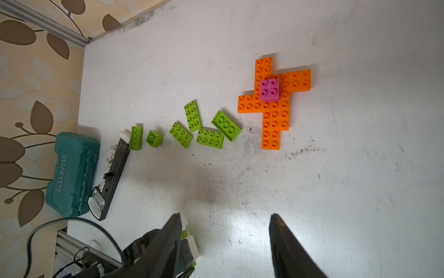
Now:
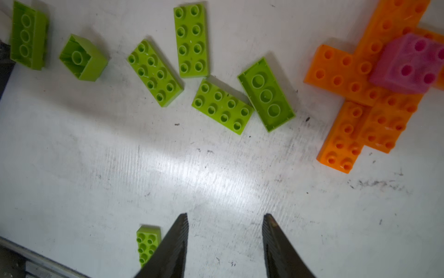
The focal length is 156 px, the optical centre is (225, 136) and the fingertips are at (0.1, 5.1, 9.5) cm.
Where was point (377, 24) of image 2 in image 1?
[257, 79]
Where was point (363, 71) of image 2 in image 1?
[256, 99]
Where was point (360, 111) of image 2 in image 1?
[266, 115]
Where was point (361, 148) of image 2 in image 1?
[277, 132]
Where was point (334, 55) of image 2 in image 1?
[243, 98]
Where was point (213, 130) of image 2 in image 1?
[209, 151]
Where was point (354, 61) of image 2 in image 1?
[252, 97]
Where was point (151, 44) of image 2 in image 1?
[178, 123]
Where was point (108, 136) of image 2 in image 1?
[164, 173]
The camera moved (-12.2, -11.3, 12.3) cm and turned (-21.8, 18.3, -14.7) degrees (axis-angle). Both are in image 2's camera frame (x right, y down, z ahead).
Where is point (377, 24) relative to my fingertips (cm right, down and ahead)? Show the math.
In image 1: (257, 79)
Lens distortion: small
Corrected for the turn = (257, 79) rotated by (21.8, -18.3, 14.7) degrees = (233, 7)
Disparity in x = 233 − 377 = -144 px
Pixels from centre = 233 − 225 = 8 px
Depth = (focal length × move right − pixels from centre × move ahead) / disparity = (156 × (-12.2) − 8 × 12.3) / (-144) = (-1903.2 − 98.4) / (-144) = -2001.6 / (-144) = 13.9 cm
Right of the camera ≈ 13.6 cm
Down from the camera ≈ -9.3 cm
From the fingertips = (right, down, depth) − fingertips = (13.6, -9.3, 13.9) − (0.1, 5.1, 9.5) = (13.5, -14.4, 4.4) cm
Between the fingers? no
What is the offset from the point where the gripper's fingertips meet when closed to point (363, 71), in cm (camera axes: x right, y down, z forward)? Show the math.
In image 1: (256, 99)
Lens distortion: small
Corrected for the turn = (256, 99) rotated by (21.8, -18.3, 14.7) degrees = (225, 33)
Disparity in x = 225 − 363 = -138 px
Pixels from centre = 225 − 225 = 0 px
Depth = (focal length × move right − pixels from centre × move ahead) / disparity = (156 × (-12.2) − 0 × 12.3) / (-138) = (-1903.2 − 0) / (-138) = -1903.2 / (-138) = 13.8 cm
Right of the camera ≈ 12.3 cm
Down from the camera ≈ -5.4 cm
From the fingertips = (right, down, depth) − fingertips = (12.3, -5.4, 13.8) − (0.1, 5.1, 9.5) = (12.2, -10.5, 4.3) cm
Between the fingers? no
